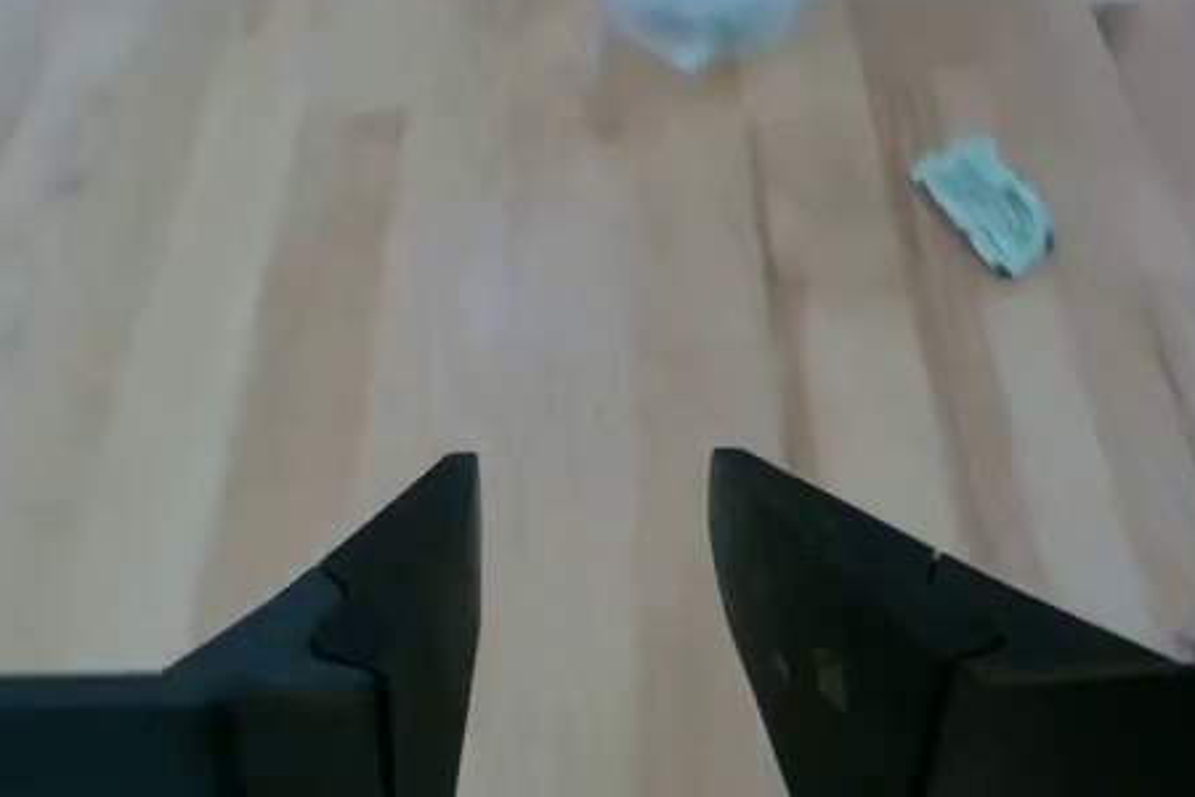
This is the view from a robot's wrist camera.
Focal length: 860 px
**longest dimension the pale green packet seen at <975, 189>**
Roughly 2.0 inches at its longest.

